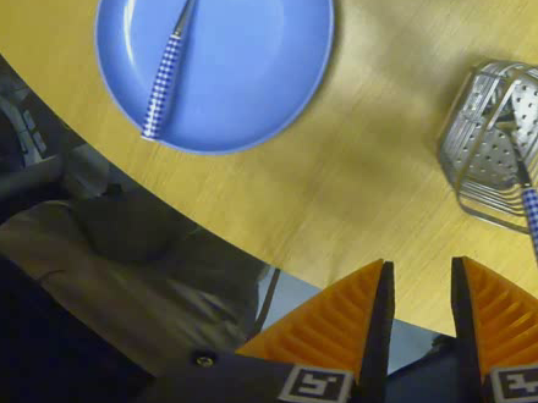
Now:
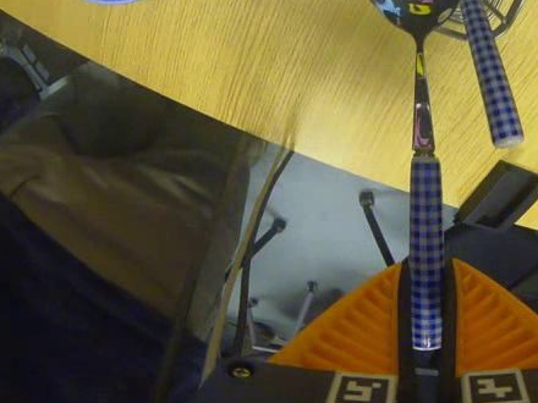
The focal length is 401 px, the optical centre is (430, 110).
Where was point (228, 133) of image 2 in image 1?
[236, 253]
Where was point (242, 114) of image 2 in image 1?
[286, 254]
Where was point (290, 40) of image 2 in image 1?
[347, 199]
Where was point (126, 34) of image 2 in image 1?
[179, 162]
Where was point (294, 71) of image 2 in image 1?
[345, 225]
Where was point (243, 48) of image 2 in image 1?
[300, 199]
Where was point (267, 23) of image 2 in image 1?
[327, 181]
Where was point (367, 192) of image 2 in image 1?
hidden
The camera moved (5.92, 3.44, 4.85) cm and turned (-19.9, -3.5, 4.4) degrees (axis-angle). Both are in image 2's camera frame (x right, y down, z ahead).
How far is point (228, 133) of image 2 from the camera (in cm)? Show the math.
Match in image 1: (236, 253)
Lens distortion: too large to triangulate
Depth ≈ 56.7 cm
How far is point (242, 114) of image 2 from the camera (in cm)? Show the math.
Match in image 1: (286, 254)
Lens distortion: too large to triangulate
Depth ≈ 31.4 cm
